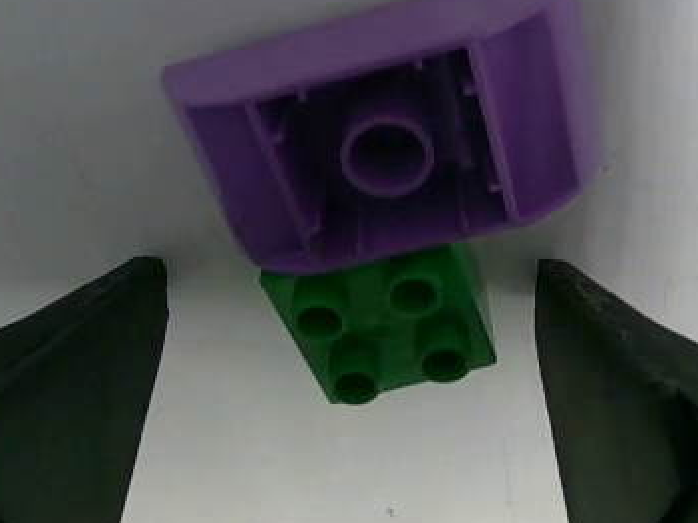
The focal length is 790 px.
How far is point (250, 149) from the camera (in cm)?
11.3
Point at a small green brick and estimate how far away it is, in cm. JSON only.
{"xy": [391, 324], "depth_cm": 13.3}
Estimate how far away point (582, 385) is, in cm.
11.3
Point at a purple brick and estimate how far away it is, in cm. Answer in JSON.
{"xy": [391, 129], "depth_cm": 11.8}
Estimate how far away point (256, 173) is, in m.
0.115
